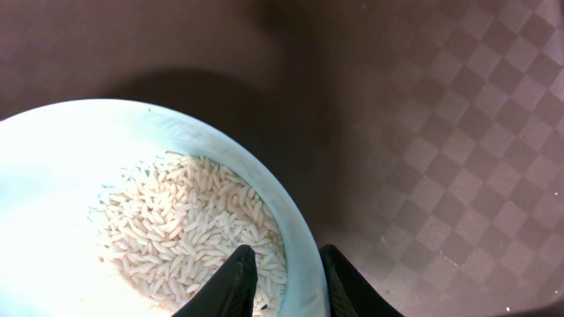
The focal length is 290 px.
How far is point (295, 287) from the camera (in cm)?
9.7
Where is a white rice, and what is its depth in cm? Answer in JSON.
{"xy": [182, 211], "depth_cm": 10.7}
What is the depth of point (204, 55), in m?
0.122
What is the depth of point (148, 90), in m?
0.122
